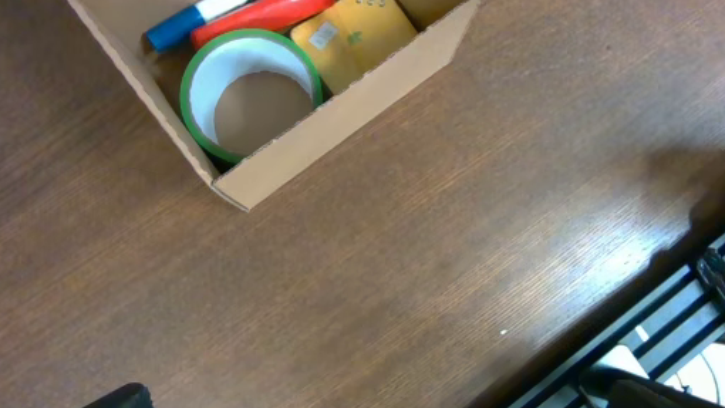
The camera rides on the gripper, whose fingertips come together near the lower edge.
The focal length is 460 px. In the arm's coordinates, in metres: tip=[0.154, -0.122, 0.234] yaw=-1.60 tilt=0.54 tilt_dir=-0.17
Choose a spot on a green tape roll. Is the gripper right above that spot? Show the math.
Green tape roll: at (245, 51)
Spot straight below the gripper: (356, 312)
Error right in the image: about -0.078 m
Error up in the image: about 0.178 m
Image right, in the arm's axes = (cos(yaw), sin(yaw)) = (cos(-1.60), sin(-1.60)) = (-0.029, -1.000)
Image up, in the arm's axes = (-sin(yaw), cos(yaw)) = (1.000, -0.029)
Move = error right * image right + error up * image up = -0.078 * (-0.029, -1.000) + 0.178 * (1.000, -0.029) = (0.180, 0.073) m
Goal = tip + move = (0.154, -0.122) + (0.180, 0.073) = (0.334, -0.049) m
Distance to move = sqrt(0.180^2 + 0.073^2) = 0.194 m
Lined up (within 0.02 m)? 0.194 >= 0.02, so no
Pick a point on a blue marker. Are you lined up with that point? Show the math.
Blue marker: at (168, 33)
Spot straight below the gripper: (356, 312)
Error right in the image: about -0.130 m
Error up in the image: about 0.188 m
Image right, in the arm's axes = (cos(yaw), sin(yaw)) = (cos(-1.60), sin(-1.60)) = (-0.029, -1.000)
Image up, in the arm's axes = (-sin(yaw), cos(yaw)) = (1.000, -0.029)
Move = error right * image right + error up * image up = -0.130 * (-0.029, -1.000) + 0.188 * (1.000, -0.029) = (0.192, 0.125) m
Goal = tip + move = (0.154, -0.122) + (0.192, 0.125) = (0.346, 0.003) m
Distance to move = sqrt(0.192^2 + 0.125^2) = 0.229 m
Lined up (within 0.02 m)? 0.229 >= 0.02, so no
